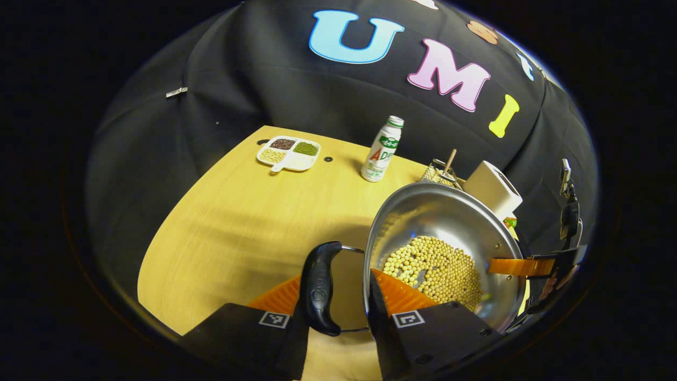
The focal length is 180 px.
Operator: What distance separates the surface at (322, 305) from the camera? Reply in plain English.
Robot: I'd say 7.9 centimetres.
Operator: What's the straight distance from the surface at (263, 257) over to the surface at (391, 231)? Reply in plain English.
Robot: Around 19.9 centimetres.
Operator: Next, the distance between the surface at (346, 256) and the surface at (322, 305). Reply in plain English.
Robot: 20.0 centimetres or so.
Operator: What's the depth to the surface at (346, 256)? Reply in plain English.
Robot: The camera is 27.1 centimetres from the surface at (346, 256).
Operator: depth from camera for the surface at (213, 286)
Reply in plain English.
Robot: 16.5 centimetres from the camera.
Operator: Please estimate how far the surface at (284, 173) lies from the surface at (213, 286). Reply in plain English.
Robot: The distance is about 32.8 centimetres.
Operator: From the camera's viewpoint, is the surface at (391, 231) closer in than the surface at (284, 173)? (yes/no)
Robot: Yes.
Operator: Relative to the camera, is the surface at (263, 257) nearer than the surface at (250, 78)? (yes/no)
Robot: Yes.
